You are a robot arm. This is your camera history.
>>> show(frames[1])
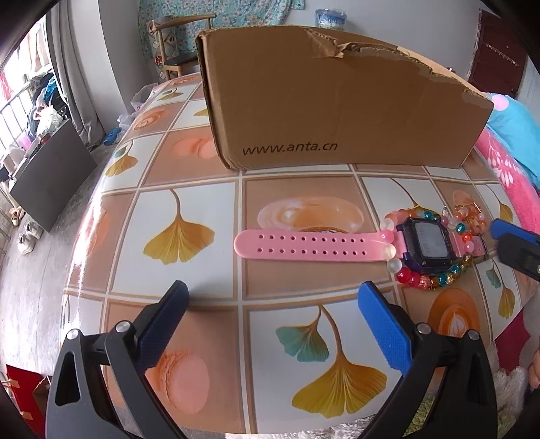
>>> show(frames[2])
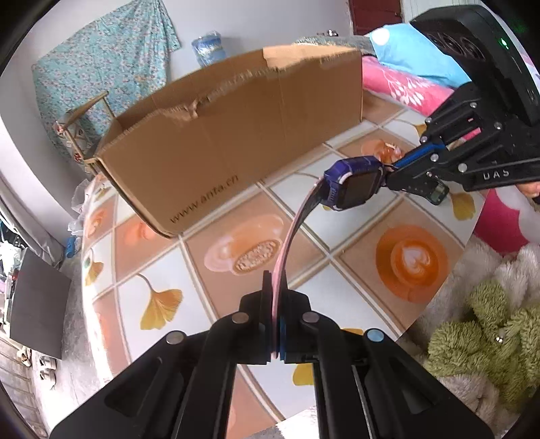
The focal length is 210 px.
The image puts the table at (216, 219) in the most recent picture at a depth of 19.9 cm.
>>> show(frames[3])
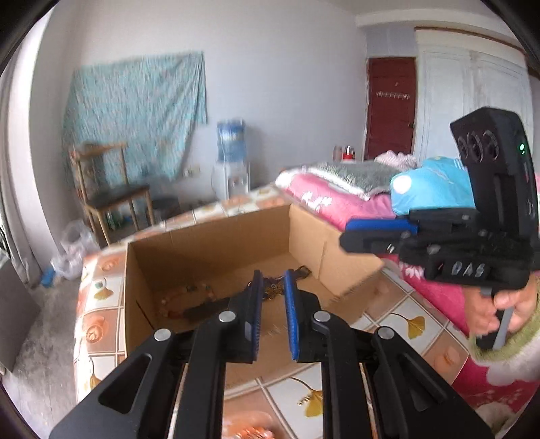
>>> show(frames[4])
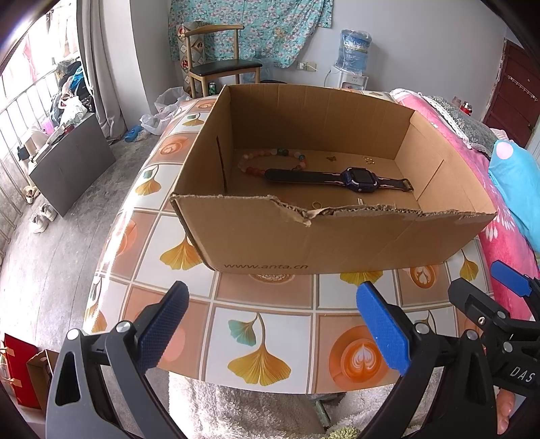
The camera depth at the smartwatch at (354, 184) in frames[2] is 14.3 cm.
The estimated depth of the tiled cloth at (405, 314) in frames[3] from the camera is 26.3 cm.
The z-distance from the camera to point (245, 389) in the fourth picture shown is 13.5 cm.
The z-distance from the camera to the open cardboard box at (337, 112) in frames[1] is 13.0 cm.
